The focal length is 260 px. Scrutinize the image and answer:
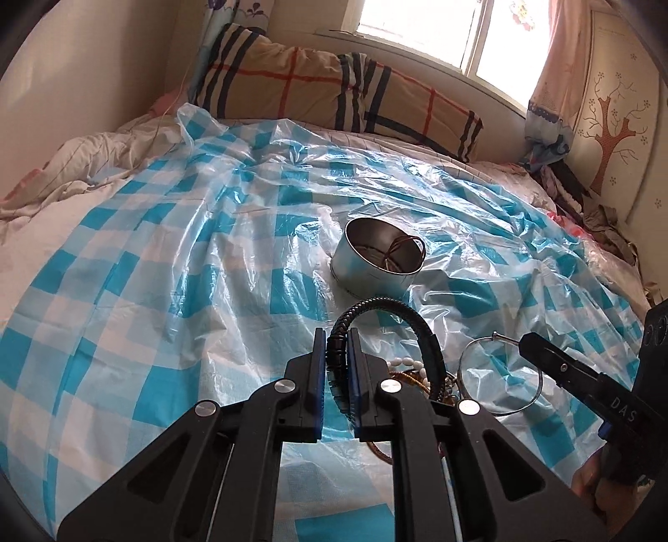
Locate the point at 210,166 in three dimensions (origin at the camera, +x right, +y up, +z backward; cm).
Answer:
(-22.9, 19.9, -41.9)

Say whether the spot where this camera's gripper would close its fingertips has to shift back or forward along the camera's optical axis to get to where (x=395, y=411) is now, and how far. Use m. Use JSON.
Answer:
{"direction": "back", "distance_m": 0.061}

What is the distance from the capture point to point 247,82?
67.3 cm

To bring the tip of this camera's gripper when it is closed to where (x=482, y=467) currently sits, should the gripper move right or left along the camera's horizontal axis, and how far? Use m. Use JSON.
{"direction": "right", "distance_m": 0.037}

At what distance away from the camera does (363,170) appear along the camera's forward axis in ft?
1.932

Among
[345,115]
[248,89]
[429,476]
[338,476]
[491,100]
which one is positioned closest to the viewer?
[429,476]

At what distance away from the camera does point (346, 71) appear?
0.739m

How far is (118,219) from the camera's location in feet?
0.799

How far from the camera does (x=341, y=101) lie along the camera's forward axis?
0.775m

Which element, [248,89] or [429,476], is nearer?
[429,476]

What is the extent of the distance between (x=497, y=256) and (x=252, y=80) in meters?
0.894

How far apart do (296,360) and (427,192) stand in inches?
23.00

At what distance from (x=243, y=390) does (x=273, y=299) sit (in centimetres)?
9.5

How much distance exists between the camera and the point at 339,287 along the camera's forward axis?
280 mm

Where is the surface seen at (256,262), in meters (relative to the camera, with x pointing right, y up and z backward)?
(-0.079, 0.010, -0.265)

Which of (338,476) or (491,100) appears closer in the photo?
(338,476)

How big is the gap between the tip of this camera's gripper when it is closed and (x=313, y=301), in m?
0.120

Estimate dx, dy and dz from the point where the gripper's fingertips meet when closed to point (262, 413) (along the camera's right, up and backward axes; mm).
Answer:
(-20, -7, 64)

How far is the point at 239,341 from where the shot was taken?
7.60 inches

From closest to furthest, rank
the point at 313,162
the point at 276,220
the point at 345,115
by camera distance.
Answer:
1. the point at 276,220
2. the point at 313,162
3. the point at 345,115

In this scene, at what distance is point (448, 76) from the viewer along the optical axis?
0.845 meters

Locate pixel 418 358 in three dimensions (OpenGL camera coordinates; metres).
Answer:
(0.085, -0.085, -0.231)

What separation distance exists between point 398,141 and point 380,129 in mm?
89

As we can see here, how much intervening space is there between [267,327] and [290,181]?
330 millimetres

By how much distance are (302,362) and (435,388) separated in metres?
0.084

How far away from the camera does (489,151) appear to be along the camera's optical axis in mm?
1048

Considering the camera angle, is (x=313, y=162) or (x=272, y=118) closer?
(x=313, y=162)
